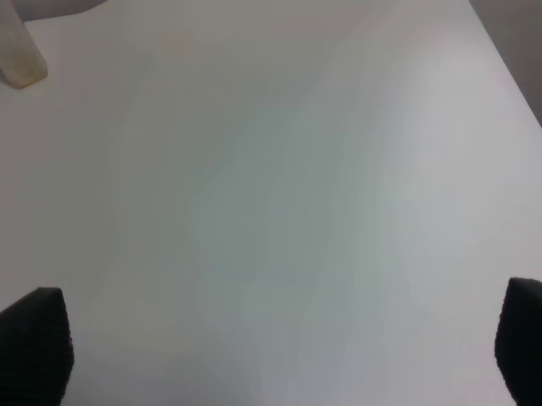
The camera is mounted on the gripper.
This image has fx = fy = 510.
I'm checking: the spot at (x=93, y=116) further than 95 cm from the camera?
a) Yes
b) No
b
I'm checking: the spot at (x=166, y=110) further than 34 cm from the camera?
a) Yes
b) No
a
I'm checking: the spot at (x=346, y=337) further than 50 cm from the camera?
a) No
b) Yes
a
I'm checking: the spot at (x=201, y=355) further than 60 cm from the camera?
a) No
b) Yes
a
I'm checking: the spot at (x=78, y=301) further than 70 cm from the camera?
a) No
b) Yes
a
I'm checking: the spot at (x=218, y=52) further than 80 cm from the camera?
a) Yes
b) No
b
